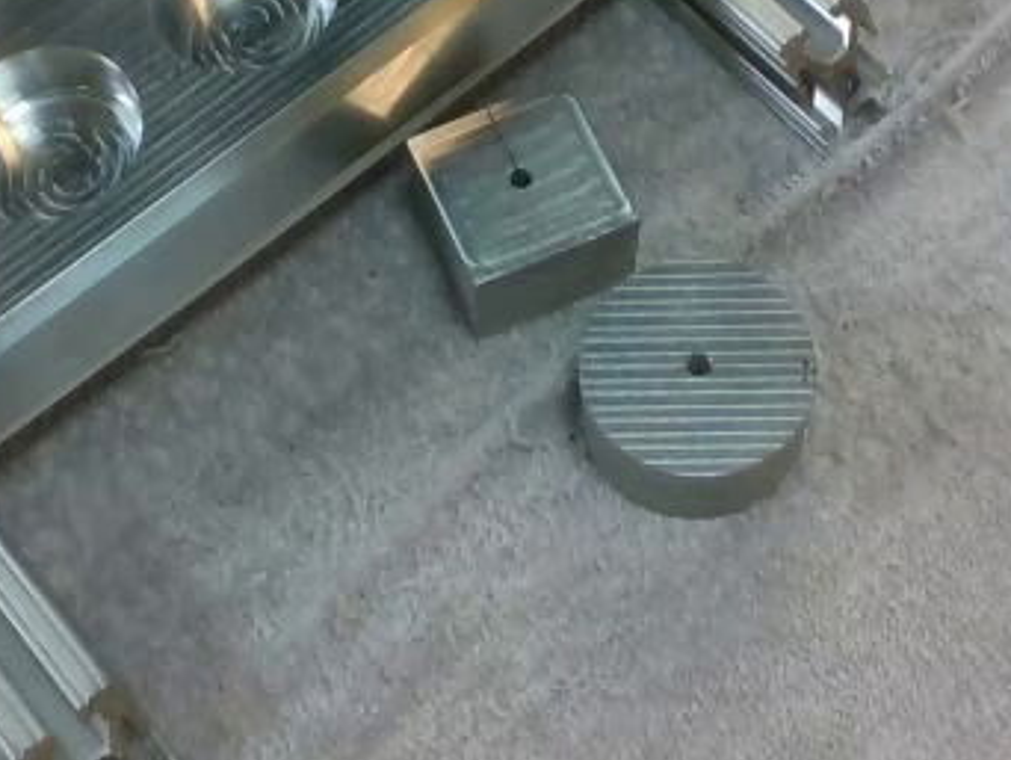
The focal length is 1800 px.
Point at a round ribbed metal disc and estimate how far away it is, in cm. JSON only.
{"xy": [699, 368], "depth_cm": 37.6}
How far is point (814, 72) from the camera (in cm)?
41.7
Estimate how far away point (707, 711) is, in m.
0.37
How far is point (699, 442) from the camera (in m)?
0.37
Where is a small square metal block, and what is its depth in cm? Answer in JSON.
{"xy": [533, 220], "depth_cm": 38.8}
